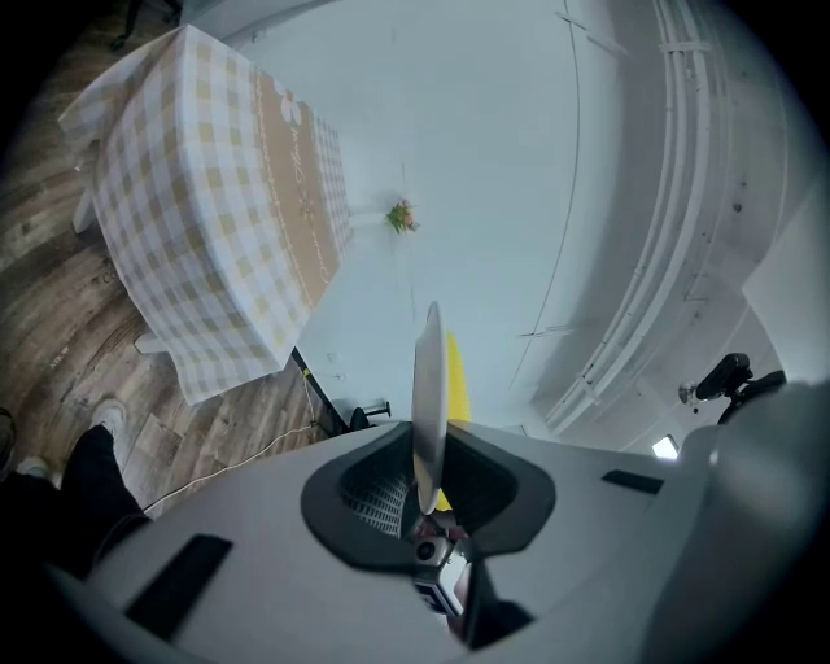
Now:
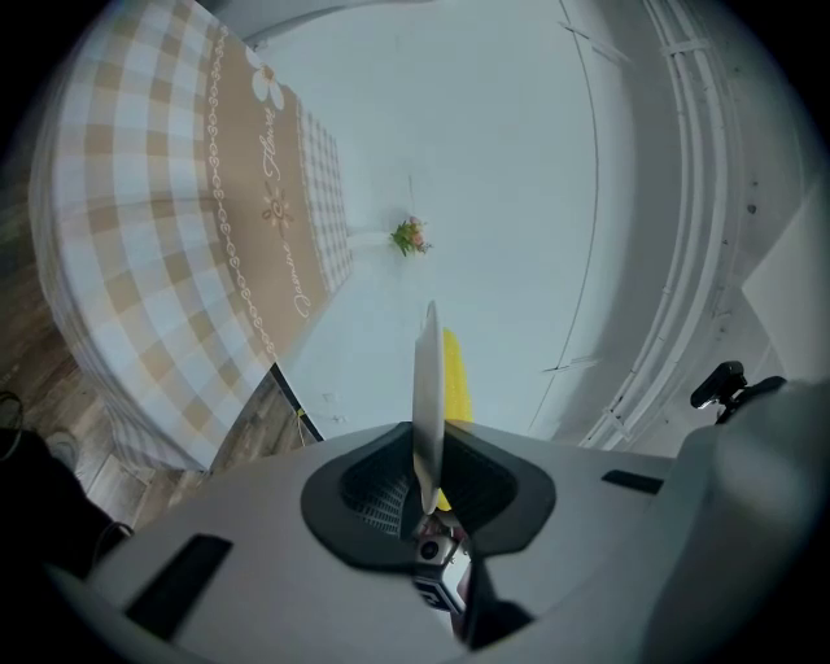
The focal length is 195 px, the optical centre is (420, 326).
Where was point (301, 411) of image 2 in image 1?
[307, 371]
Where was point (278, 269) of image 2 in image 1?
[310, 249]
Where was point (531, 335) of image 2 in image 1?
[507, 302]
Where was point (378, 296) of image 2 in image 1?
[375, 266]
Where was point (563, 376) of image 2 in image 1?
[539, 342]
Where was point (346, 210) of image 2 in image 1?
[348, 194]
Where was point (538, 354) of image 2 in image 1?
[515, 320]
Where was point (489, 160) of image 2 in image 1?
[473, 150]
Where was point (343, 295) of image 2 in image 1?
[345, 266]
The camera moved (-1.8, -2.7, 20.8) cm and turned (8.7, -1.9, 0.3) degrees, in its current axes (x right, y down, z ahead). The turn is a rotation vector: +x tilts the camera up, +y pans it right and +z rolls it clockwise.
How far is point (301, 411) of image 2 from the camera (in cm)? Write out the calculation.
In image 1: (307, 371)
Lens distortion: too large to triangulate
Estimated depth: about 135.7 cm
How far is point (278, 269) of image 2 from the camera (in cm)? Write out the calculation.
In image 1: (310, 249)
Lens distortion: too large to triangulate
Estimated depth: about 33.2 cm
